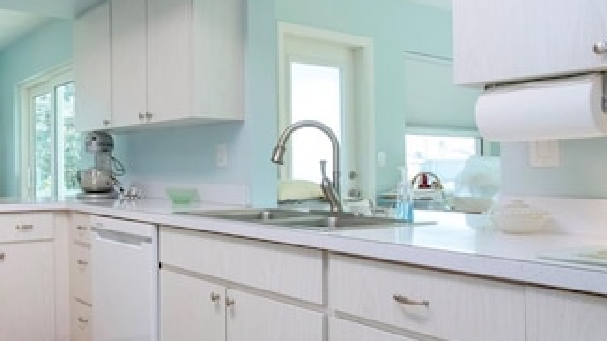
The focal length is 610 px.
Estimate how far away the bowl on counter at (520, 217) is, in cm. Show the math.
Edges: (489, 213), (552, 219)
True size ≈ 16.9 cm
Apparent size = √((552 - 489)² + (219 - 213)²) = 63 px
Depth = focal length · true size / apparent size = 610 · 16.9 / 63 = 163.6 cm
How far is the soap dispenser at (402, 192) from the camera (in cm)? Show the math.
Edges: (404, 169), (404, 222)
True size ≈ 18.7 cm
Apparent size = 222 - 169 = 53 px
Depth = focal length · true size / apparent size = 610 · 18.7 / 53 = 215.2 cm
